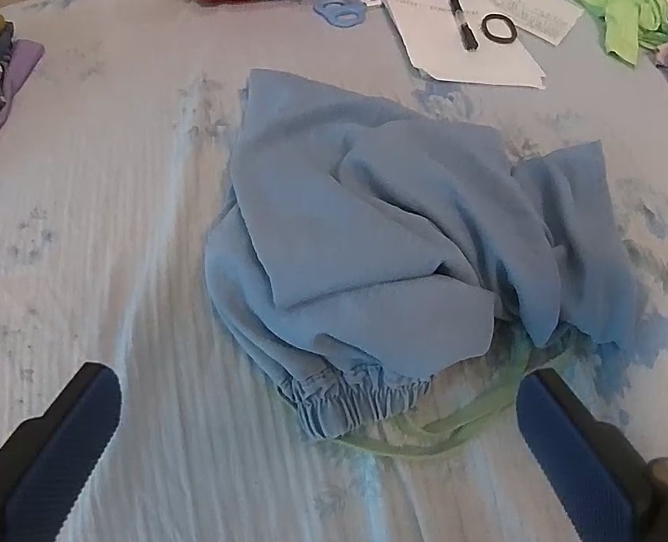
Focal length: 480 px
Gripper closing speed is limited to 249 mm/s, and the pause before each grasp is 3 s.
the depth at the spot at pixel [623, 9] in centimetres? Round it. Leave out the unit.

56

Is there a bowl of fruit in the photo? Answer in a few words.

No, there isn't.

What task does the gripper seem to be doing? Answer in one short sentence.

It seems to be handling or folding a piece of clothing.

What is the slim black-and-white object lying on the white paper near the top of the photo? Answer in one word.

Marker

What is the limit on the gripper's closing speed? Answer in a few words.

249 mm/s

